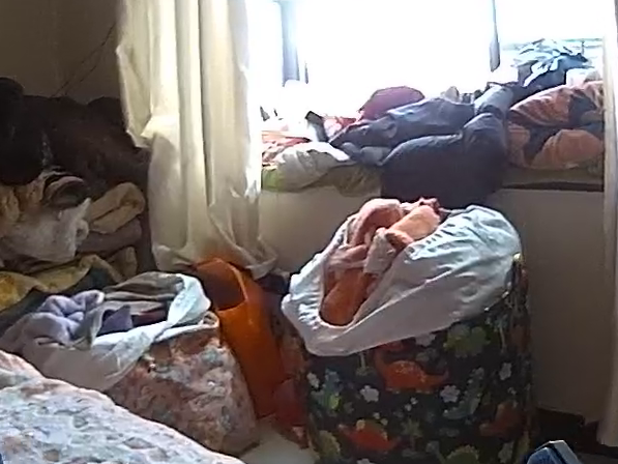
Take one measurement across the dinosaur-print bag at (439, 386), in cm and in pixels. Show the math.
Real span ≈ 48.7 cm
Edge pixels: (305, 393), (531, 382)
Span in pixels = √((531 - 305)² + (393 - 382)²) = 226 px
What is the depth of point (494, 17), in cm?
204.8
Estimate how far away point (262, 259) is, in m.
1.923
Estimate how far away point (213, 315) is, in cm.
166.0
